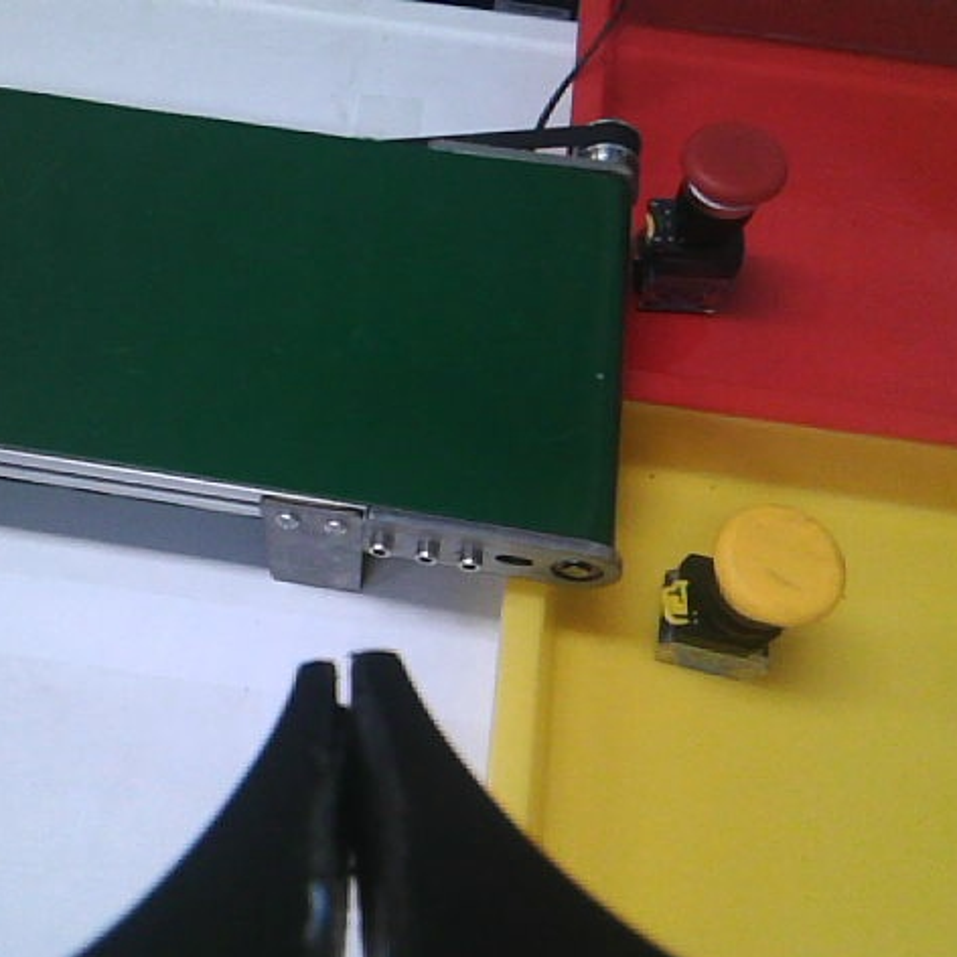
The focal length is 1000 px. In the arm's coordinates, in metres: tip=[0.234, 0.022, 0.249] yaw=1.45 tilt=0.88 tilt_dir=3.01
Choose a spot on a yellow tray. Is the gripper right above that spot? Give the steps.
Yellow tray: at (795, 820)
Going straight down, the gripper lands at: (356, 928)
Gap right in the image ≈ 0.146 m
Gap up in the image ≈ 0.032 m
Image right, in the arm's axes = (cos(yaw), sin(yaw)) = (cos(1.45), sin(1.45)) = (0.121, 0.993)
Image up, in the arm's axes = (-sin(yaw), cos(yaw)) = (-0.993, 0.121)
Move = gap right · image right + gap up · image up = 0.146 · (0.121, 0.993) + 0.032 · (-0.993, 0.121) = (-0.014, 0.149) m
Target = tip + move = (0.234, 0.022) + (-0.014, 0.149) = (0.220, 0.171) m
Distance to move = √((-0.014)² + 0.149²) = 0.150 m
Lined up (within 0.02 m)? 0.150 ≥ 0.02, so no
